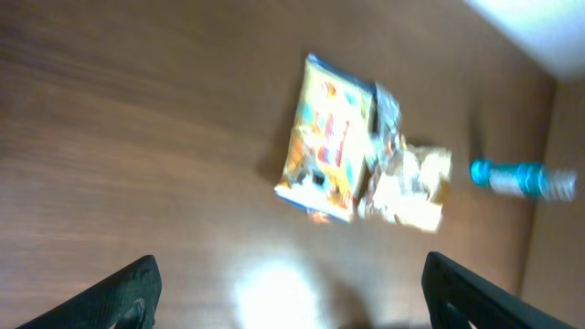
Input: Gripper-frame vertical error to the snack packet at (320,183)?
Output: Down by 0.140 m.
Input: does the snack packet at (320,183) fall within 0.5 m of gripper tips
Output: Yes.
